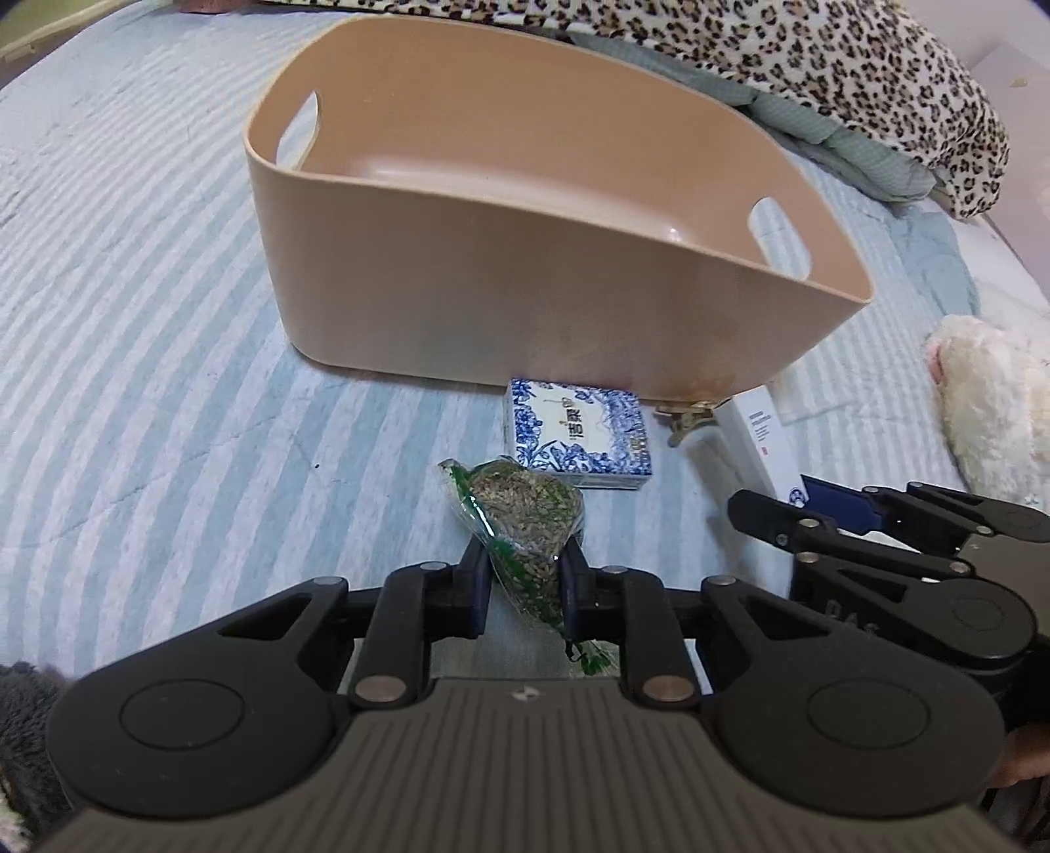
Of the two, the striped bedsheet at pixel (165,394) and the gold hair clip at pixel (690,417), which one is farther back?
The gold hair clip is further away.
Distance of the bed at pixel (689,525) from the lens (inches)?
The bed at pixel (689,525) sits about 8.9 in away.
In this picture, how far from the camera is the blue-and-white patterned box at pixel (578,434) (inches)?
It's about 8.3 in away.
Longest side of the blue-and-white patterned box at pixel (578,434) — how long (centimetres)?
Around 6.4 cm, longest side.
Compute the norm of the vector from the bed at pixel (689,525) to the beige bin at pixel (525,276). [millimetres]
Around 141 mm, point to point.
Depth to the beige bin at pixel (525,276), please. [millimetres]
Approximately 161 mm.
